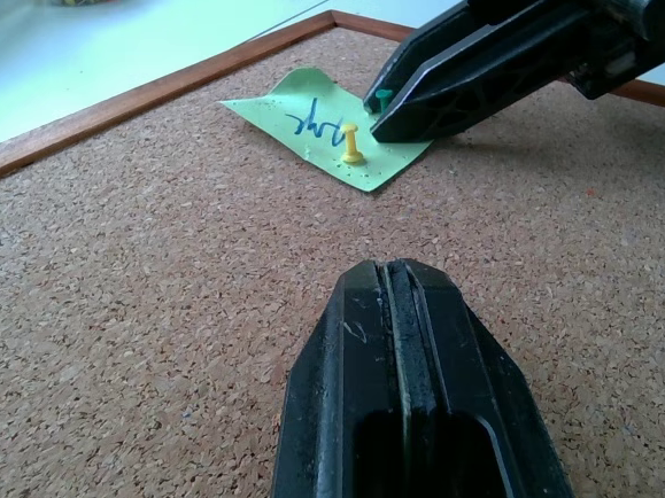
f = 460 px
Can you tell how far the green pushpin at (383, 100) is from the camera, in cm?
17.9 cm

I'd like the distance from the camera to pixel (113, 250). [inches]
5.2 in

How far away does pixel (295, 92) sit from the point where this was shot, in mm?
199 mm

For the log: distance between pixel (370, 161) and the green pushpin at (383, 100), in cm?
3.3 cm

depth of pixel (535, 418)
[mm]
63 mm

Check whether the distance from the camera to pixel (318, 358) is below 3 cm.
Nope

